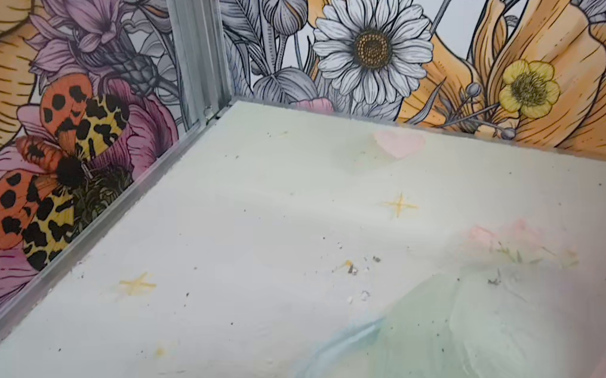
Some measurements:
[request] Straight-line distance, the spot at pixel 443,265 to the spot at pixel 160,190? Answer in metres. Answer in a sentence.
[reply] The estimated distance from the spot at pixel 160,190 to the spot at pixel 443,265 is 0.234 metres.
[request] How far is the spot at pixel 443,265 from me, looking through this camera? Answer in metres. Answer in a sentence.
[reply] The camera sees the spot at pixel 443,265 at a depth of 0.270 metres.
[request] If you measured straight from the spot at pixel 395,151 to the spot at pixel 260,191 with a ruler, what would you get? Answer in metres. Answer in a sentence.
[reply] The segment joining the spot at pixel 395,151 and the spot at pixel 260,191 has a length of 0.130 metres.
[request] How far away from the viewer does the spot at pixel 395,151 sit? Answer in metres. Answer in a sentence.
[reply] The spot at pixel 395,151 lies at roughly 0.372 metres from the camera.
[request] Figure out the depth difference between the spot at pixel 160,190 and the closer spot at pixel 167,245
Answer in metres. Answer in a sentence.
[reply] The depth gap between the spot at pixel 167,245 and the farther spot at pixel 160,190 is 0.051 metres.
